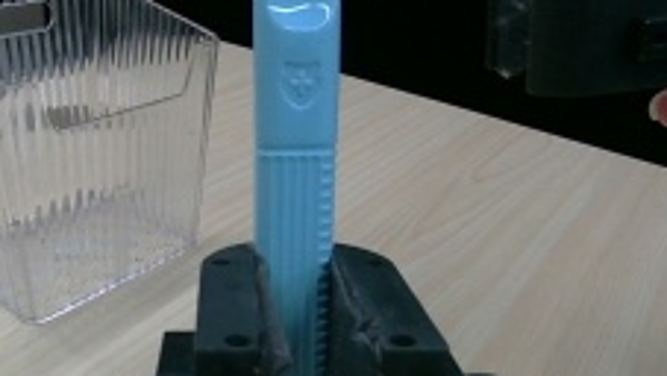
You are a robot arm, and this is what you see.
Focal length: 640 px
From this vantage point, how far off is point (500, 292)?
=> approximately 32.7 centimeters
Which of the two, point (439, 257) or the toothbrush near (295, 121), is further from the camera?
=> point (439, 257)
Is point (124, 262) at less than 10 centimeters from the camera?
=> no
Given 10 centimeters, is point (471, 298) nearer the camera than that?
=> no
